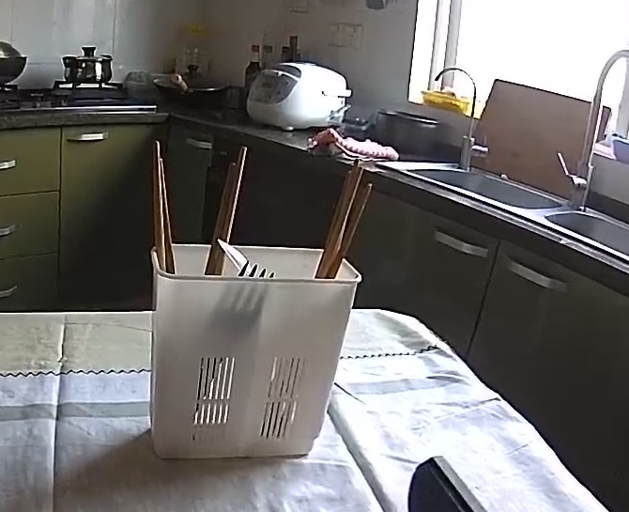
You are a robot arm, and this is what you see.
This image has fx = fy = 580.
Question: Let me know the depth of pixel (305, 302). I need it in feet.
Answer: 1.3 ft

Question: Say the depth of pixel (621, 506). I need it in feet.
Answer: 3.0 ft

Question: Work out how far pixel (283, 194) is from the camera's viewpoint. I need it in feet.
Answer: 5.1 ft

Question: What's the distance from my viewpoint to pixel (188, 146)? I need it in feet.
Answer: 6.1 ft

